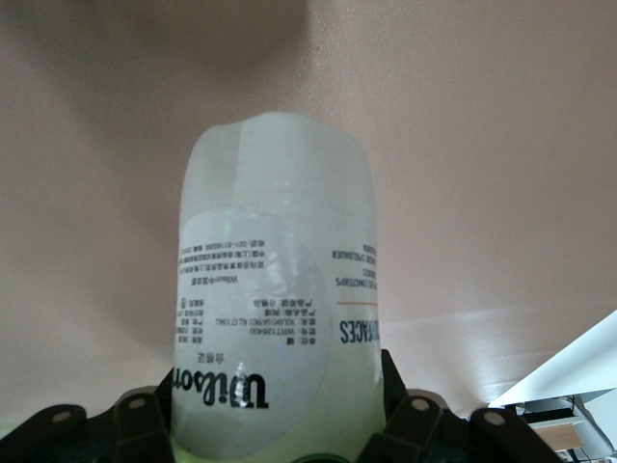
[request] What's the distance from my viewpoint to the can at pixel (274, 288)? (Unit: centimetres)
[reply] Close to 10.2 cm.
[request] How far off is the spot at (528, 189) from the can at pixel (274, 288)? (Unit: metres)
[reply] Looks like 0.265 m.
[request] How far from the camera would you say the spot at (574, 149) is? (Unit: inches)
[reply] I'd estimate 10.2 in.
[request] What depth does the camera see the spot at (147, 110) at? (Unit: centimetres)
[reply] The camera is 19.7 cm from the spot at (147, 110).
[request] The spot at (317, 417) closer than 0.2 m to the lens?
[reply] Yes
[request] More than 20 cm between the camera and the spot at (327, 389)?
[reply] No
